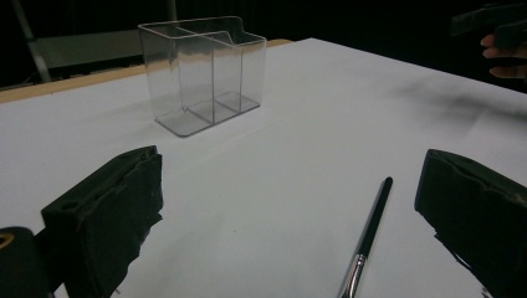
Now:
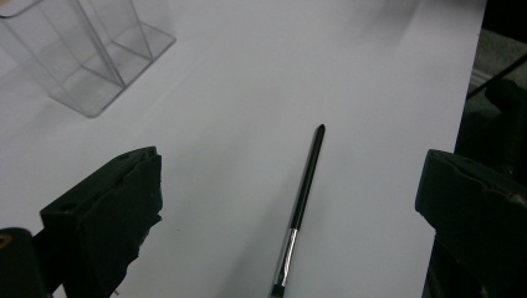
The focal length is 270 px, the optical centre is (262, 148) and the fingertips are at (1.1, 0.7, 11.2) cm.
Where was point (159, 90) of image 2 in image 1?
[240, 132]
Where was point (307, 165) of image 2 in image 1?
[375, 207]
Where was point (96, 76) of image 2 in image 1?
[193, 115]
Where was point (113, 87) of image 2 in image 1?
[204, 123]
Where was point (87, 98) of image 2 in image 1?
[182, 125]
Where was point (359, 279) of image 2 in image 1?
out of view
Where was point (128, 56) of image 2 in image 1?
[221, 108]
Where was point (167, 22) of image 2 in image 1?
[258, 95]
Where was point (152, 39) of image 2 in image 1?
[243, 101]
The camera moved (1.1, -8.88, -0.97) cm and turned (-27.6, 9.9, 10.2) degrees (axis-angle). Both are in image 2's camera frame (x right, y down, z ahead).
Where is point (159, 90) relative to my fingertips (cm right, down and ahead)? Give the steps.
Same point in image 1: (240, 132)
Lens distortion: small
With the camera's turn undone = (240, 132) rotated by (27.6, -9.9, -10.2) degrees = (167, -7)
Parallax in y = -7 - 90 = -97 px
Pixels from centre = -7 - 148 = -155 px
Depth = (focal length × move down - pixels from centre × move ahead) / parallax = (270 × (-8.88) - (-155) × (-0.97)) / (-97) = (-2397.6 - 150.35) / (-97) = -2547.95 / (-97) = 26.3 cm
Right of the camera = (x - centre x) × depth / focal length = (159 - 262) × 26.3 / 270 = -10.0 cm
Down from the camera = (y - centre y) × depth / focal length = (90 - 148) × 26.3 / 270 = -5.6 cm
Offset = (right, down, depth) - fingertips = (-10.0, -5.6, 26.3) - (1.1, 0.7, 11.2) = (-11.1, -6.3, 15.1) cm
Is that point where the fingertips would close? no
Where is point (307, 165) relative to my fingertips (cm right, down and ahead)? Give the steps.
Same point in image 1: (375, 207)
Lens distortion: small
With the camera's turn undone = (375, 207) rotated by (27.6, -9.9, -10.2) degrees = (322, 58)
Parallax in y = 58 - 165 = -107 px
Pixels from centre = 58 - 148 = -90 px
Depth = (focal length × move down - pixels from centre × move ahead) / parallax = (270 × (-8.88) - (-90) × (-0.97)) / (-107) = (-2397.6 - 87.3) / (-107) = -2484.9 / (-107) = 23.2 cm
Right of the camera = (x - centre x) × depth / focal length = (307 - 262) × 23.2 / 270 = 3.9 cm
Down from the camera = (y - centre y) × depth / focal length = (165 - 148) × 23.2 / 270 = 1.5 cm
Offset = (right, down, depth) - fingertips = (3.9, 1.5, 23.2) - (1.1, 0.7, 11.2) = (2.8, 0.8, 12.0) cm
Is that point where the fingertips would close? no
